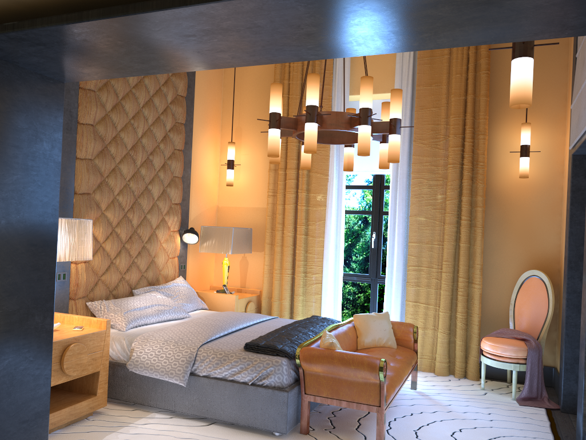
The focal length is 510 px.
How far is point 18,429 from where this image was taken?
241 cm

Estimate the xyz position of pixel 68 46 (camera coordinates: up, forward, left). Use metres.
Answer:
(0.74, 2.05, 0.91)

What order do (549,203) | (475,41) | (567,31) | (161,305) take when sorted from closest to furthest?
(567,31), (475,41), (161,305), (549,203)

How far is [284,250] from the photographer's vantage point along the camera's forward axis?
5858mm

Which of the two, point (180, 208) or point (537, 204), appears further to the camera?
point (180, 208)

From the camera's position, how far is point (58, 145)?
2563 mm

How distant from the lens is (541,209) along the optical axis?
16.6 ft

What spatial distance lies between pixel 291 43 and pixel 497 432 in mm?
3205

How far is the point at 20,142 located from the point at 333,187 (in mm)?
3772

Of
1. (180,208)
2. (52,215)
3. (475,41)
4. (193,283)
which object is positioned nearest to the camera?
(475,41)

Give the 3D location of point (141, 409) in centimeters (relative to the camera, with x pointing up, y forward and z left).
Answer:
(-135, 385, 115)

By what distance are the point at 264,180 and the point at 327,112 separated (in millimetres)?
2681

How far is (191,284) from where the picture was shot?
598cm

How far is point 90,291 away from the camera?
4.40m

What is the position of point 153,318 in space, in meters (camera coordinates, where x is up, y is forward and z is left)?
(-0.77, 4.42, 1.22)

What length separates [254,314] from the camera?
16.2 feet

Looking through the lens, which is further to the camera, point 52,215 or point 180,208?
point 180,208

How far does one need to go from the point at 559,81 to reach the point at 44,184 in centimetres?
479

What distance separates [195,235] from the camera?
18.7 feet

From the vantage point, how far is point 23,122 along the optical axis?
7.79ft

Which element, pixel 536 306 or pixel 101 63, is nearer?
pixel 101 63

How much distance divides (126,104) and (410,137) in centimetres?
292

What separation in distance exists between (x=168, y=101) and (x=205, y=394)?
3104 mm
